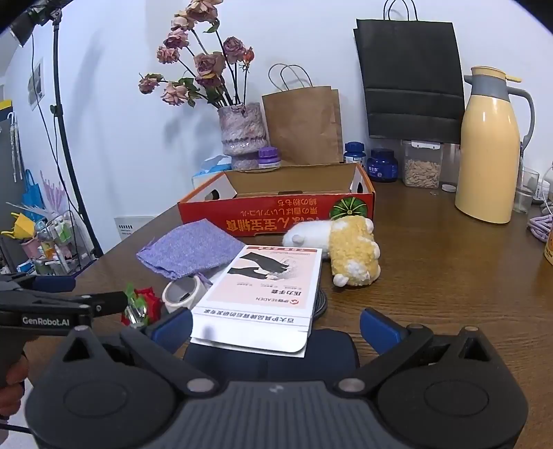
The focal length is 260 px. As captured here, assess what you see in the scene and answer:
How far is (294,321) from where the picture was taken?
18.1cm

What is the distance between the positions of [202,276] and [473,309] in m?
0.318

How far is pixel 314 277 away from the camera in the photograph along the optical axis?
0.784 feet

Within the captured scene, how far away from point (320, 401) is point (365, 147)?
75.5 centimetres

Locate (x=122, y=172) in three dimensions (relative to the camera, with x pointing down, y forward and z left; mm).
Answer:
(-379, 1047, 756)

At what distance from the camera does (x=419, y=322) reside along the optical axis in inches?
8.94

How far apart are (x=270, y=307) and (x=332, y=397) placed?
149mm

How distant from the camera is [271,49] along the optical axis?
60.2cm

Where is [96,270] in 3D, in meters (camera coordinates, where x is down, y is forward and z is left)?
(0.040, 0.401, 0.345)

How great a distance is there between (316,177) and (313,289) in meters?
0.421

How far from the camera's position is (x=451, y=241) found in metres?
0.350

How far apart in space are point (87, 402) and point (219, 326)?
5.74 inches

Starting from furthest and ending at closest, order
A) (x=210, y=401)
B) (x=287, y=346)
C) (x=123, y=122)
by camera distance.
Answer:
(x=123, y=122) > (x=287, y=346) > (x=210, y=401)

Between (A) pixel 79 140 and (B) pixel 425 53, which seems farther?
(A) pixel 79 140

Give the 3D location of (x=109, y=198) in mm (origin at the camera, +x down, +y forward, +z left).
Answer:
(-284, 1179, 929)

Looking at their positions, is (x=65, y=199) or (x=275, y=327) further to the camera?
(x=65, y=199)

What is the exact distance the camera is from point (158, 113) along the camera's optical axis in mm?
834

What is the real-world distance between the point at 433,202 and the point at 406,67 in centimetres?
33.5

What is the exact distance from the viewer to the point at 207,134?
82.5cm

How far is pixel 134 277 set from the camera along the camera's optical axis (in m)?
0.365

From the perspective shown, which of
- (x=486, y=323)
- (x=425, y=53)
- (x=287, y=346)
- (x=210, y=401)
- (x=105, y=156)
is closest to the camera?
(x=210, y=401)

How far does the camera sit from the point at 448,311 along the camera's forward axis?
230mm

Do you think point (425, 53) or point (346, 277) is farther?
point (425, 53)
